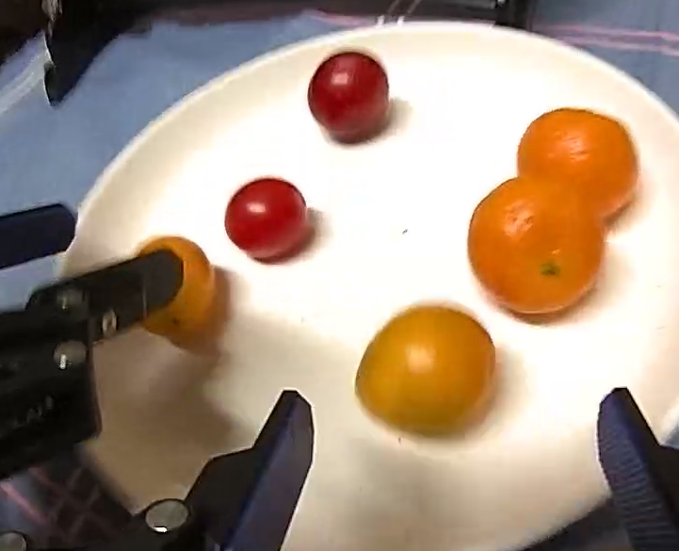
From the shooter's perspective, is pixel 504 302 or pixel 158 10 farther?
pixel 158 10

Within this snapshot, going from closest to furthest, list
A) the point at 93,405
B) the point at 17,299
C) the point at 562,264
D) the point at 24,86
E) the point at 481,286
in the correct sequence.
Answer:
1. the point at 93,405
2. the point at 562,264
3. the point at 481,286
4. the point at 17,299
5. the point at 24,86

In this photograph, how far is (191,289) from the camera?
0.193 m

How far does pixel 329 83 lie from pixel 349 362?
0.125 meters

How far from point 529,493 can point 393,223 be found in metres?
0.123

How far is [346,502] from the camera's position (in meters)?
0.164

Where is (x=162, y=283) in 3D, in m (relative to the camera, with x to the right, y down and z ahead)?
(-0.054, 0.003, 0.171)

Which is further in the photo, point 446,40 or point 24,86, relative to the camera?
point 24,86

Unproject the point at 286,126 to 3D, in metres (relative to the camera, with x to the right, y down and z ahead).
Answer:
(-0.028, -0.073, 0.281)

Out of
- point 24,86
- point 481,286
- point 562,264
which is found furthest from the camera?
point 24,86

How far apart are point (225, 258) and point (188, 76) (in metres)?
0.169

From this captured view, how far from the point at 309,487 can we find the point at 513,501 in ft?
0.209

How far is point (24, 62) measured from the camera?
44.7 cm

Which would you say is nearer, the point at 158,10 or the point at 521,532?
the point at 521,532

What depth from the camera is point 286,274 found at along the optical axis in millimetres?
227

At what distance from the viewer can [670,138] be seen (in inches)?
7.41

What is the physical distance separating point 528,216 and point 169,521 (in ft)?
0.429

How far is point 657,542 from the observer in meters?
0.075

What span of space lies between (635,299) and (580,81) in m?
0.107

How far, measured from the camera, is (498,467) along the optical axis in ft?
0.515

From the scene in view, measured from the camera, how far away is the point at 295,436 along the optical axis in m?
0.111

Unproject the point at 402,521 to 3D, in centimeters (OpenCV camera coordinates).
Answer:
(1.5, 6.9, 15.2)

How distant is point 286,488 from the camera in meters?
0.103
